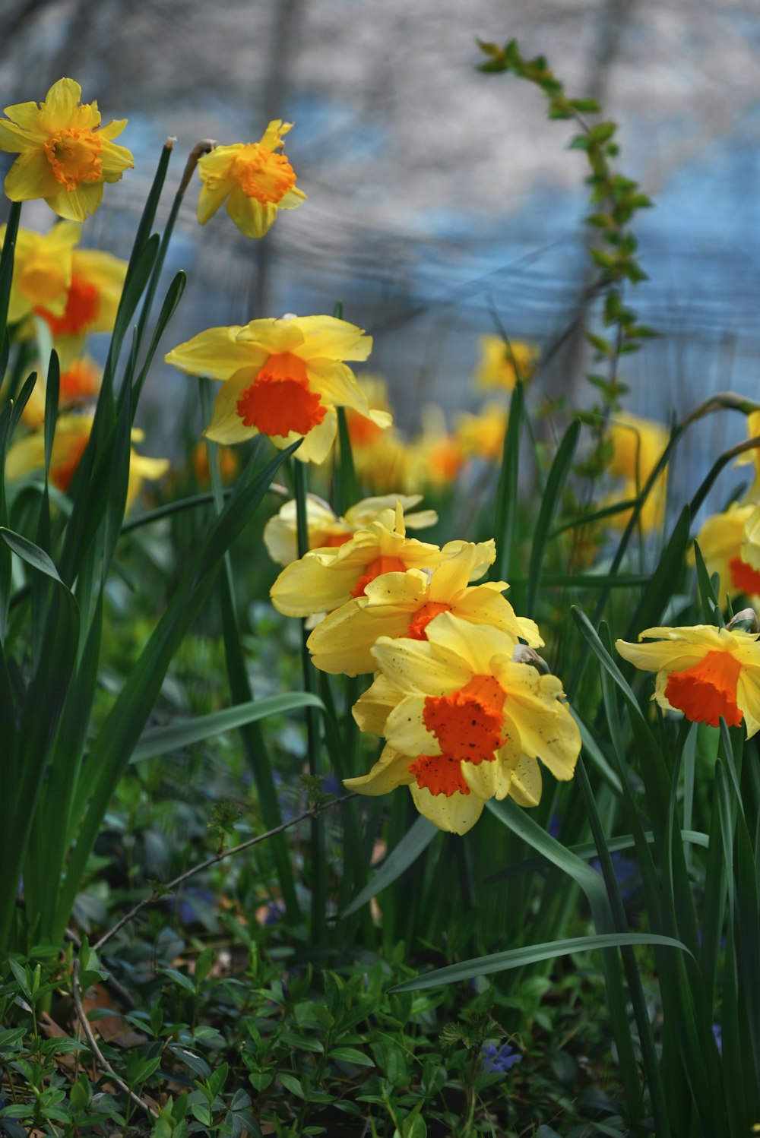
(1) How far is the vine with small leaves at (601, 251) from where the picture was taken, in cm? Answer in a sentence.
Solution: The estimated depth of the vine with small leaves at (601, 251) from the camera is 74.1 cm.
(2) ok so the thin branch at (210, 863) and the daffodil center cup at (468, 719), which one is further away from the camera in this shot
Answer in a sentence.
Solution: Of the thin branch at (210, 863) and the daffodil center cup at (468, 719), the camera is farther from the thin branch.
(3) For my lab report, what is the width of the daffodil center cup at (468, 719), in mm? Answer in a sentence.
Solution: Edge to edge, the daffodil center cup at (468, 719) spans 27 mm.
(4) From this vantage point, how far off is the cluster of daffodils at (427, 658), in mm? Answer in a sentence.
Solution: The cluster of daffodils at (427, 658) sits 453 mm from the camera.
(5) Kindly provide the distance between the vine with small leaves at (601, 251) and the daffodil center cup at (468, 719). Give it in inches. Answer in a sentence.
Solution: The straight-line distance between the vine with small leaves at (601, 251) and the daffodil center cup at (468, 719) is 14.6 in.
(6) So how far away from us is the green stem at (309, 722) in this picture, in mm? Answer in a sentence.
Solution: Looking through the camera, the green stem at (309, 722) is about 617 mm away.
